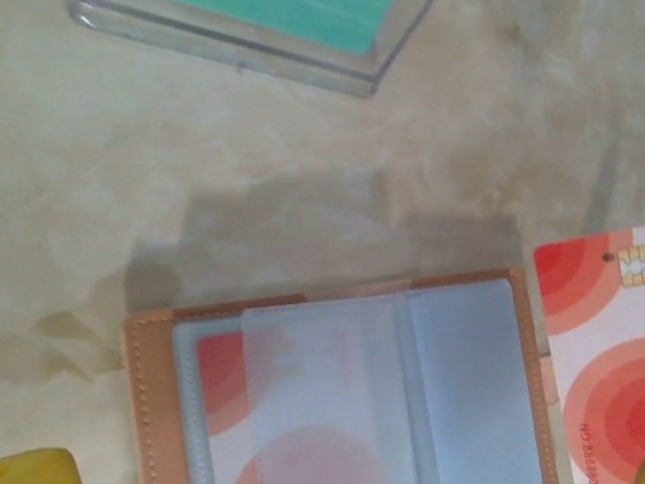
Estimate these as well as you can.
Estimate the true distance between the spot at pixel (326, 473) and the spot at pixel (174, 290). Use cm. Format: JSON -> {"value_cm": 7.2}
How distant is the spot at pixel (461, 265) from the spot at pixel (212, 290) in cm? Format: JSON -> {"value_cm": 10.4}
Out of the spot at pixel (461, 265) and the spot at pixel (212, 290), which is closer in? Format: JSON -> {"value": "spot at pixel (212, 290)"}
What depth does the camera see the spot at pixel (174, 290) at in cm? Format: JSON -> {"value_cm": 16.9}
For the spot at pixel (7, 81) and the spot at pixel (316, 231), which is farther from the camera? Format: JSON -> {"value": "spot at pixel (316, 231)"}
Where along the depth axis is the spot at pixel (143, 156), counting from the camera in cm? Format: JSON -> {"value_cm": 17.3}
